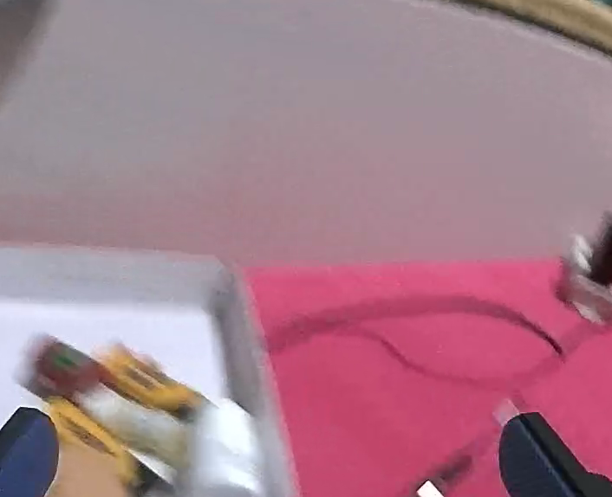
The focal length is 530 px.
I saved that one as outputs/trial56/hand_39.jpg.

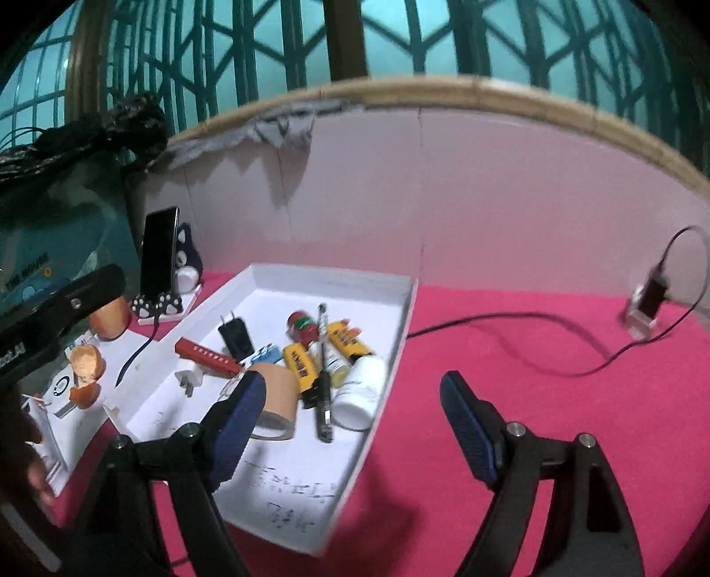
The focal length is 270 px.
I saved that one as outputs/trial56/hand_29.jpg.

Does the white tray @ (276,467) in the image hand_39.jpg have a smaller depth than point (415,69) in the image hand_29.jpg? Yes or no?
yes

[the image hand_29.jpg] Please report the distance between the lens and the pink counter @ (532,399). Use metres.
approx. 0.212 m

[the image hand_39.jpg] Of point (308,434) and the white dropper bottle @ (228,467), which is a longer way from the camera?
point (308,434)

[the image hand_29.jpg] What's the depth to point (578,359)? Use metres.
approx. 0.236 m

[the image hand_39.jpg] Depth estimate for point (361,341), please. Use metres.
approx. 0.397 m

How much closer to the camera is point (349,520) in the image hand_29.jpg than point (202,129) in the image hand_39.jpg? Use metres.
0.243 m

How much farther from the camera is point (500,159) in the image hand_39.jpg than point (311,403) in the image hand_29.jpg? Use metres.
0.269 m

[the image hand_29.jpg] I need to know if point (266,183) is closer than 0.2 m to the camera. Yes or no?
no

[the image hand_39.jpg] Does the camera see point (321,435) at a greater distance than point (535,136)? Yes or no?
no

